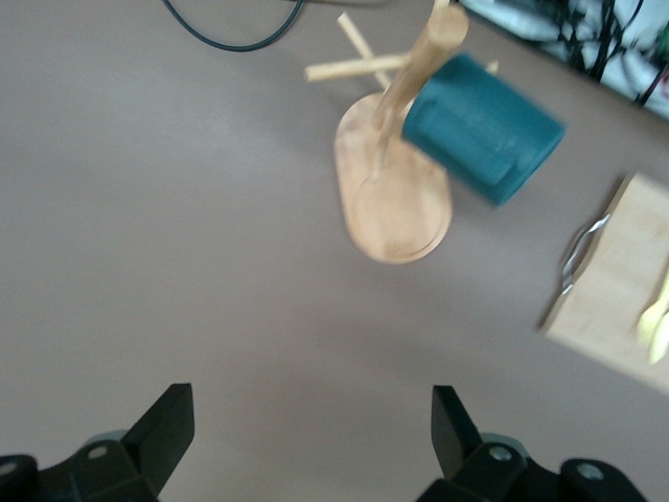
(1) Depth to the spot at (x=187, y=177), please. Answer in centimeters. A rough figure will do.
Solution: 52 centimeters.
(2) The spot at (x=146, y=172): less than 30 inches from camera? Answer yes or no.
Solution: Yes.
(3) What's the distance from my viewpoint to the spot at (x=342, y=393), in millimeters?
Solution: 567 millimeters.
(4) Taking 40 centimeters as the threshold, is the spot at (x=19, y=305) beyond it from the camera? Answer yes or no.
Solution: Yes.
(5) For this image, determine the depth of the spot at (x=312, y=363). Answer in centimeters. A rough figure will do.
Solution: 56 centimeters.
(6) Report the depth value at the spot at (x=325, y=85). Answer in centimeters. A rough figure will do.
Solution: 51 centimeters.
